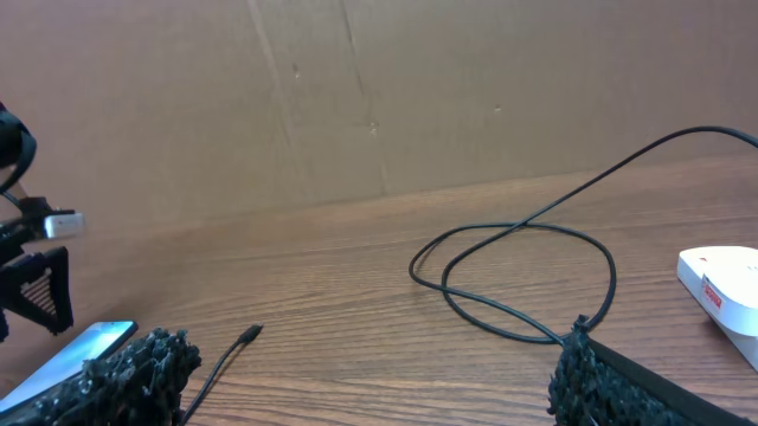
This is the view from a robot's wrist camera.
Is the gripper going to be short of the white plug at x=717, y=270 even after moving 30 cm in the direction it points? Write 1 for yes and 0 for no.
0
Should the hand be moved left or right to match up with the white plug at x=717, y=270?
I'd say right.
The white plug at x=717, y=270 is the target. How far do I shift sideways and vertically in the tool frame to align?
You'd move 25.0 cm right and 8.4 cm down.
